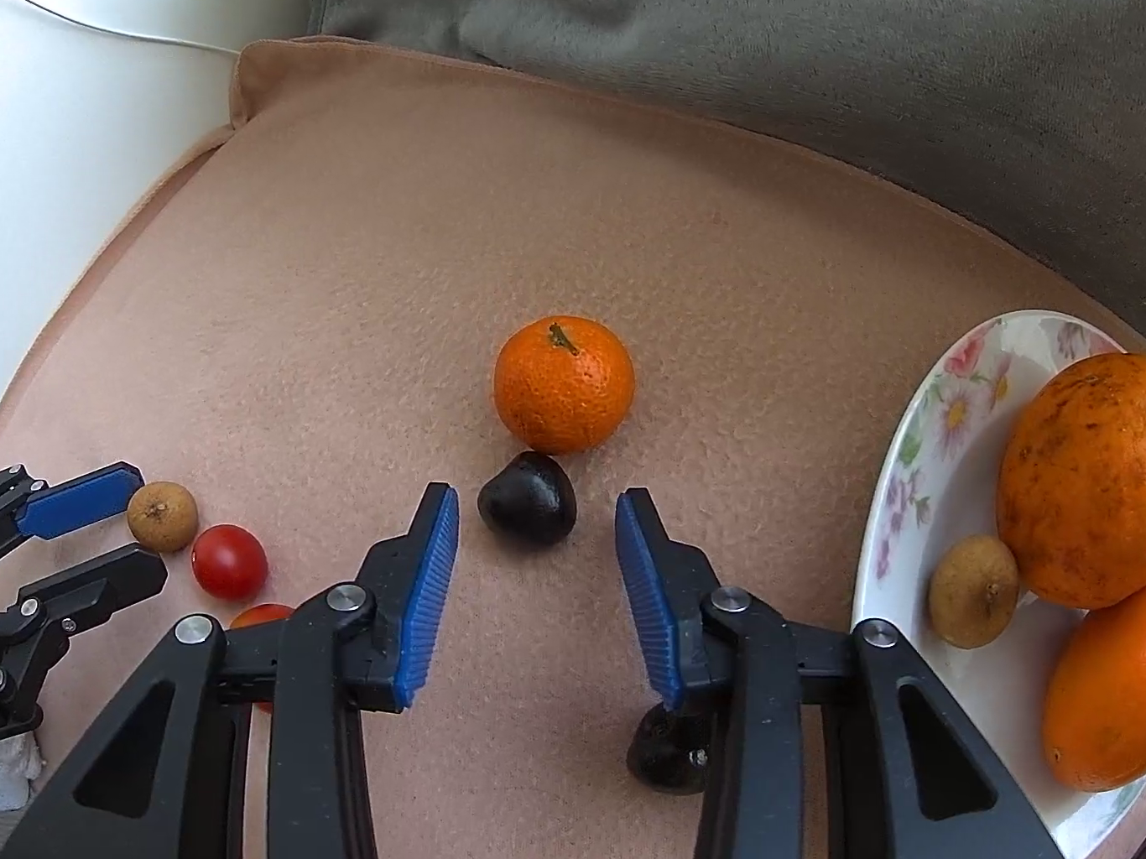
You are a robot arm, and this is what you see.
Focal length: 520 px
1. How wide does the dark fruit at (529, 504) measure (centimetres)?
around 2.2 centimetres
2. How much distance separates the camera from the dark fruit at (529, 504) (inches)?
around 4.8 inches
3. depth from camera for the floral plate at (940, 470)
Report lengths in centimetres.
around 9.8 centimetres
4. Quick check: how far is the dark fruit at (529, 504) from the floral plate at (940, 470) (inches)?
around 4.2 inches
